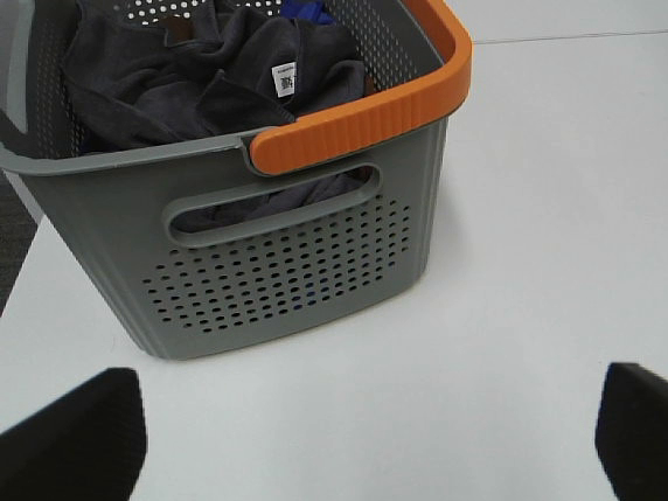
The distance from the fingertips to the grey basket at 282,269 is 24 cm.
